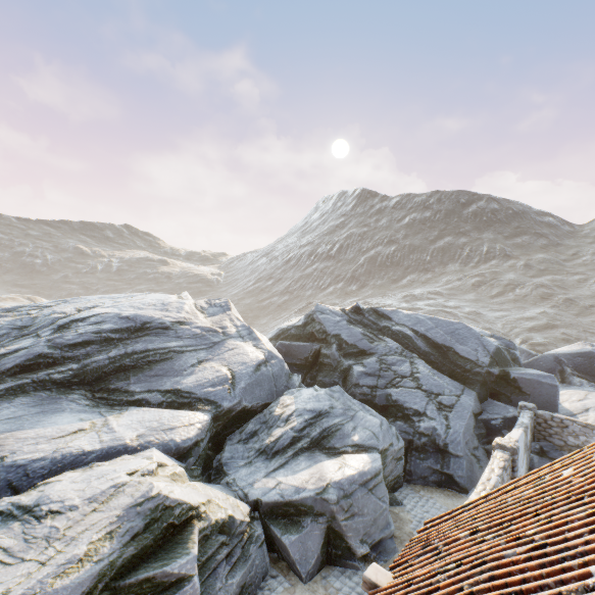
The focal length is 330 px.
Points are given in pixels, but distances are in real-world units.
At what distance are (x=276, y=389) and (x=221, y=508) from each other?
6.82 metres

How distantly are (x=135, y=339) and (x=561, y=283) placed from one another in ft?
239

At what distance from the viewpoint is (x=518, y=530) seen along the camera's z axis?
4.35 metres

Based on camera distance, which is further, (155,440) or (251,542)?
(155,440)

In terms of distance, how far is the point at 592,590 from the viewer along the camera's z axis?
8.90 ft

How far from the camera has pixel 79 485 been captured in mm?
7828

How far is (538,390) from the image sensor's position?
17.4 meters

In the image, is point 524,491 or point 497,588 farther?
point 524,491

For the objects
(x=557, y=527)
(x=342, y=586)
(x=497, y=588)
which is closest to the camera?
(x=497, y=588)

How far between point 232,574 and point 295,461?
12.8ft

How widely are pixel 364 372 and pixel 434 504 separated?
21.3 feet

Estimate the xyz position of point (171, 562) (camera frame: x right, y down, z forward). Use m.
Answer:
(-2.40, 5.10, 6.47)

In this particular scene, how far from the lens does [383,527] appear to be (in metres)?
10.4

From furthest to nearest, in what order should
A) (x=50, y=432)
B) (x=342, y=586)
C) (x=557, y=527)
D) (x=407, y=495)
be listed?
(x=407, y=495) > (x=50, y=432) > (x=342, y=586) > (x=557, y=527)

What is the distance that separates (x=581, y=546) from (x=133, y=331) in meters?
16.7

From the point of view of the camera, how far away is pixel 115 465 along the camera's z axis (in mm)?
8549

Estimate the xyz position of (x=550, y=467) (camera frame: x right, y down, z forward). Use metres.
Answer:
(4.46, 3.01, 5.70)

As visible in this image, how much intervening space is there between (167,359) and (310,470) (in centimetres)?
814

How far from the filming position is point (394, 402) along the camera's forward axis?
16056 millimetres

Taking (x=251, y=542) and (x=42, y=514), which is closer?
(x=42, y=514)

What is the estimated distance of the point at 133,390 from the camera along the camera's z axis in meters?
13.3

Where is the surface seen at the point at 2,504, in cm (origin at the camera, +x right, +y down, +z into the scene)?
(-666, 469, 770)

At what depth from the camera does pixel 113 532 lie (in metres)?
6.40
